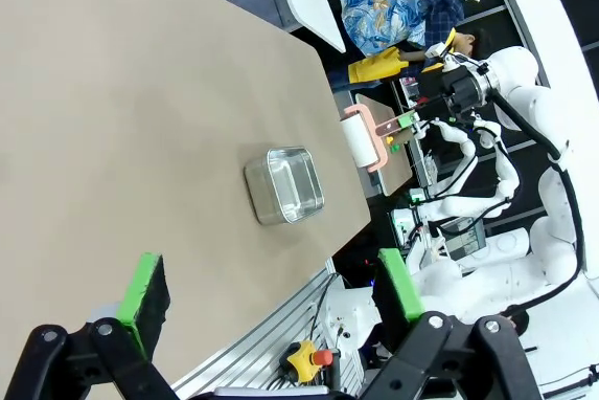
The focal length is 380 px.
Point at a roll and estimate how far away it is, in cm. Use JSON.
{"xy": [358, 136], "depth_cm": 72.6}
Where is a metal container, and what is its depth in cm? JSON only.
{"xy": [274, 189], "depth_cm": 58.0}
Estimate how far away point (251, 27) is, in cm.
82.9
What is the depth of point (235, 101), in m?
0.673
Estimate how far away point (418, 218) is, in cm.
204.9
